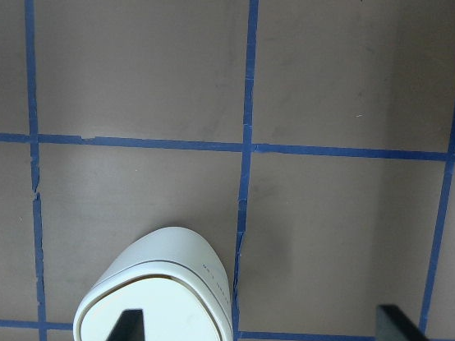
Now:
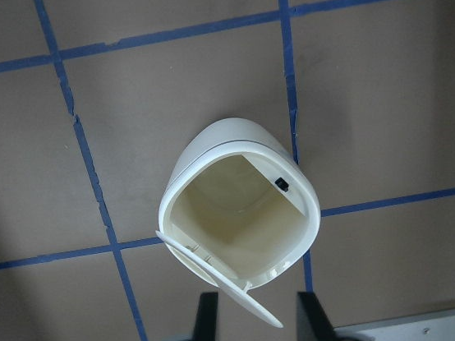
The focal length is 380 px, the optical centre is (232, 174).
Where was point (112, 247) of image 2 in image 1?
[39, 325]
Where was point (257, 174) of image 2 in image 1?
hidden
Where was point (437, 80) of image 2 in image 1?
[377, 233]
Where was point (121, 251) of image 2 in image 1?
[48, 331]
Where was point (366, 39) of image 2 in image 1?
[316, 184]
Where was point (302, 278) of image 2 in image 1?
out of view
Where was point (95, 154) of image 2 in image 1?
[46, 232]
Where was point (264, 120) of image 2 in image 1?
[212, 235]
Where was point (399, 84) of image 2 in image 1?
[341, 229]
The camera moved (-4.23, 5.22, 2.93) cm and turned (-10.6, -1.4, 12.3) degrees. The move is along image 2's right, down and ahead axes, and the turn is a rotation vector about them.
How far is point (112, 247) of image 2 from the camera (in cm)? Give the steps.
In image 1: (39, 325)
Lens distortion: small
Without the rotation = (39, 325) rotated by (10.6, 1.4, -12.3) degrees = (88, 281)
Disparity in y = 281 − 247 = 34 px
Pixels from centre = 281 − 174 = 107 px
Depth = (focal length × move down − pixels from centre × move ahead) / disparity = (380 × 5.22 − 107 × 2.93) / 34 = (1983.6 − 313.51) / 34 = 1670.09 / 34 = 49.1 cm
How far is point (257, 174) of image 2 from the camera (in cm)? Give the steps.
In image 1: hidden, so can't triangulate
Depth ≈ 45.0 cm
